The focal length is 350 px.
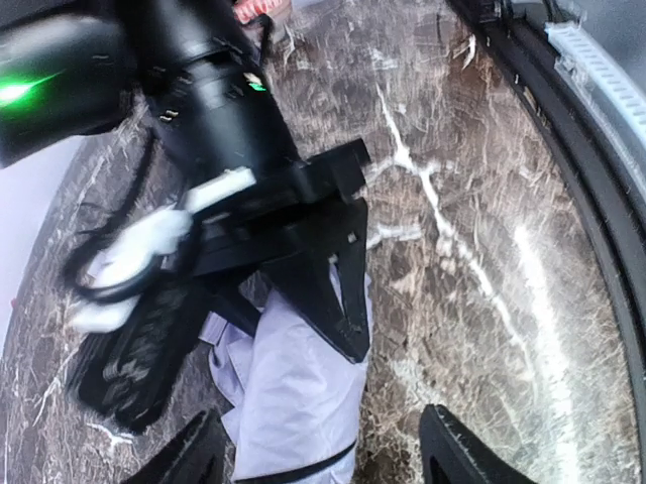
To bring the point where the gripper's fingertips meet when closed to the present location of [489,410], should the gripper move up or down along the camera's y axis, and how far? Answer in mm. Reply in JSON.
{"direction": "down", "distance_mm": 35}

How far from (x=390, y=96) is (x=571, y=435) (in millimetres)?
299

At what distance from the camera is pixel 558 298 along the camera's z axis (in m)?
0.17

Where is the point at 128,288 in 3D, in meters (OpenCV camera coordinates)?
(-0.050, 0.012, 0.084)

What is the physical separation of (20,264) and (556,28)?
2.804 feet

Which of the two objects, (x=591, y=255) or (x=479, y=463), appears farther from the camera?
(x=591, y=255)

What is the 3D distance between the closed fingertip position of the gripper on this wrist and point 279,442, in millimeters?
50

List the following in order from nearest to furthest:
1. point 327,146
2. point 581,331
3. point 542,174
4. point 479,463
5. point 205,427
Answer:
point 479,463, point 205,427, point 581,331, point 542,174, point 327,146

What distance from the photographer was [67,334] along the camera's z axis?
31.1 centimetres

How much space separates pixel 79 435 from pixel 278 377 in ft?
0.85

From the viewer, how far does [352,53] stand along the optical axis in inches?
14.05

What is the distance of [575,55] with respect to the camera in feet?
0.78

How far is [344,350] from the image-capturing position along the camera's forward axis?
149mm

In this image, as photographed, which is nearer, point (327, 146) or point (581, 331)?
point (581, 331)

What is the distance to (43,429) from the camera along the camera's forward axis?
0.851ft

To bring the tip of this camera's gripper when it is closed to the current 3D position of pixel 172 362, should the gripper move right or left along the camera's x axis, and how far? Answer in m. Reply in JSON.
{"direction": "left", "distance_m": 0.043}

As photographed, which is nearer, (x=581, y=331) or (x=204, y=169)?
(x=204, y=169)

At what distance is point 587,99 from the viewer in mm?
212

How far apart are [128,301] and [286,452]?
92 millimetres

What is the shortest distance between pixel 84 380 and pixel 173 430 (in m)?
0.18

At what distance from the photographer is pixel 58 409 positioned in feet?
0.86

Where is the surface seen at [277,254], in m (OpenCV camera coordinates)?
(-0.013, 0.004, 0.123)

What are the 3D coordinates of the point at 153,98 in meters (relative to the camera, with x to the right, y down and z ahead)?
(-0.067, -0.061, 0.125)

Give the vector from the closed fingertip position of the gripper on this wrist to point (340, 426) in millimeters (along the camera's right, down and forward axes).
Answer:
(9, 25, 44)

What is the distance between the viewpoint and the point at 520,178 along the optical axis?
209 mm

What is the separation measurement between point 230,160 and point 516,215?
179mm

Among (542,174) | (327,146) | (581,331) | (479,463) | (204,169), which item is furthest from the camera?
(327,146)
